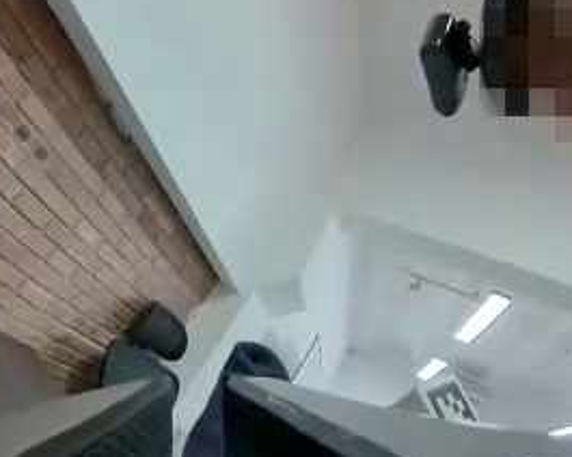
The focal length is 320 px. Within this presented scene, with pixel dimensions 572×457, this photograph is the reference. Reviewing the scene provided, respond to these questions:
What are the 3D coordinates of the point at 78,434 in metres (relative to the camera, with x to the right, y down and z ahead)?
(-0.047, 0.052, 0.061)

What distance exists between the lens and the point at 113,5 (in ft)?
1.836

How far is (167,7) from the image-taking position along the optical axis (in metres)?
0.689

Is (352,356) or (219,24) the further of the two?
(352,356)

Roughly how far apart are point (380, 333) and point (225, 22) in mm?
5117

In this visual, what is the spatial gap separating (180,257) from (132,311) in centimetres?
29.3

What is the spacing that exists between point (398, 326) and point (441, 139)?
335.2cm

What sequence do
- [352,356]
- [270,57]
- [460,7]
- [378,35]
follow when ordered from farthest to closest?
1. [352,356]
2. [378,35]
3. [460,7]
4. [270,57]

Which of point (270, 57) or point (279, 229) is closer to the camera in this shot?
point (270, 57)

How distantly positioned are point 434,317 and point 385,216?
115.12 inches

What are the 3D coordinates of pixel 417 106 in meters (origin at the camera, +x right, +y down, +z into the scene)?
(0.940, -0.827, 2.229)

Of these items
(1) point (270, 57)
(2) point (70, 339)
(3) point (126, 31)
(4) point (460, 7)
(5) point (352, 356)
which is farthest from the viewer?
(5) point (352, 356)

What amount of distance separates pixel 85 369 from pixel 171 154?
836 mm

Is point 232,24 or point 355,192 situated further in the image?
point 355,192

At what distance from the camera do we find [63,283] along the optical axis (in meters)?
0.799

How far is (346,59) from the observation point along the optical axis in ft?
6.115

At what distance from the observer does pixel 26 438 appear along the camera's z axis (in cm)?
5.3

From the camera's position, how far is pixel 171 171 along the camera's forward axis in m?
0.892

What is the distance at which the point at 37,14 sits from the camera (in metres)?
0.509

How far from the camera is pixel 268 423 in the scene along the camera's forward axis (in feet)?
0.267

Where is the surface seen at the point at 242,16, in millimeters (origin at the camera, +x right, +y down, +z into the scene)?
(-109, -700, 957)

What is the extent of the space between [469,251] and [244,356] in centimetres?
164.3

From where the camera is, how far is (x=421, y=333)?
4.535 metres
